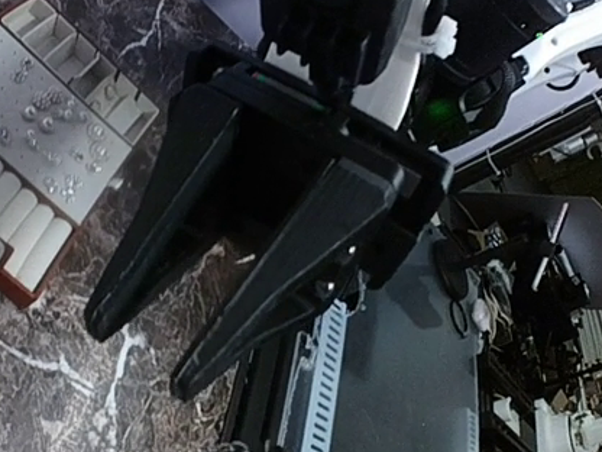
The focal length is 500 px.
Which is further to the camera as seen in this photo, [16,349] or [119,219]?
[119,219]

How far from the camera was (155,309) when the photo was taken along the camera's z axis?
0.35 m

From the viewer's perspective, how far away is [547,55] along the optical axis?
0.907ft

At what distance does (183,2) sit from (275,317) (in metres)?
0.50

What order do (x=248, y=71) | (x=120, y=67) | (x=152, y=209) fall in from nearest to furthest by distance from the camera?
(x=152, y=209) < (x=248, y=71) < (x=120, y=67)

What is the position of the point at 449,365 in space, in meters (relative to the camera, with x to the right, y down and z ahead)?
(0.227, 0.210, 0.712)

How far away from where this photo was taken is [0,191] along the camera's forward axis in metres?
0.26

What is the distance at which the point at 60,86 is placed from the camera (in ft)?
1.07

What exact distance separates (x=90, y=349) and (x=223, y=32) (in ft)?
1.44

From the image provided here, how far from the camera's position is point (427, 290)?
74.7cm

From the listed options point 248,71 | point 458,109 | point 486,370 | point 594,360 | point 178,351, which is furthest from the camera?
point 594,360

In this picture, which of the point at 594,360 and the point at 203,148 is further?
the point at 594,360

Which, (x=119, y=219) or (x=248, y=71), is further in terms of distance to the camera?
(x=119, y=219)

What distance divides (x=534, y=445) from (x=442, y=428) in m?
0.41

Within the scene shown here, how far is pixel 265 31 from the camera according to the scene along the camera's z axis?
0.421ft

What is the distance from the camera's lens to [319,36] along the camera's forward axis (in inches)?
4.70

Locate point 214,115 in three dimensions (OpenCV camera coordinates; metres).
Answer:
(-0.026, -0.033, 0.145)

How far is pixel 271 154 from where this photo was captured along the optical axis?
15.9cm

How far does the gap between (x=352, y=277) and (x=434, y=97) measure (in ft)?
0.40

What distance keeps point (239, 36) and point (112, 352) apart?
0.49 metres

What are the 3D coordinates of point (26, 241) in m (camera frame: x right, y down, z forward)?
(-0.164, 0.011, 0.268)

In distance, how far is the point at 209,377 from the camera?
0.13 meters

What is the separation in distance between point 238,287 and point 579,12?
0.31 m
